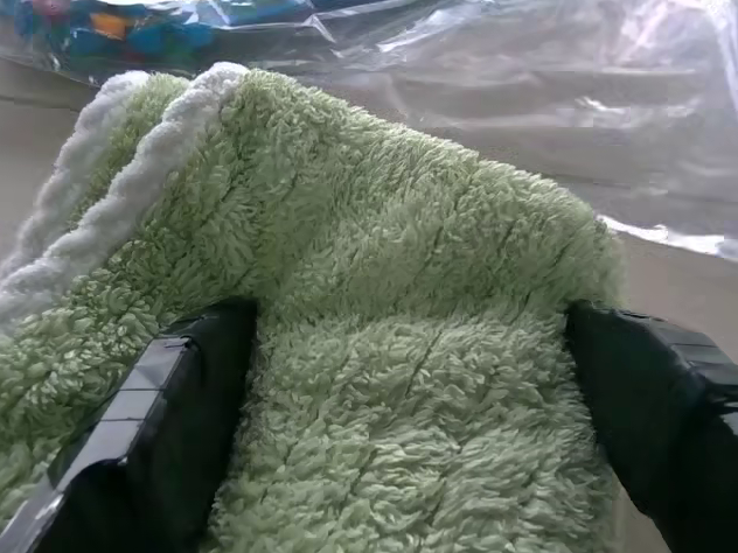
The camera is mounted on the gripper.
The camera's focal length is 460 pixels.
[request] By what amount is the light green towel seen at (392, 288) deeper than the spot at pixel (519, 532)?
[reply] Measured from the camera, the light green towel seen at (392, 288) sits behind the spot at pixel (519, 532) by 21 millimeters.
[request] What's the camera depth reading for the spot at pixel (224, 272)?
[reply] By my estimate, the spot at pixel (224, 272) is 93 millimeters from the camera.
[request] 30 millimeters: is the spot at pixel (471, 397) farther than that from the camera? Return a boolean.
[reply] true
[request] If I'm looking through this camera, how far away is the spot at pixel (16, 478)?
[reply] Along the camera's viewing axis, the spot at pixel (16, 478) is 72 millimeters out.
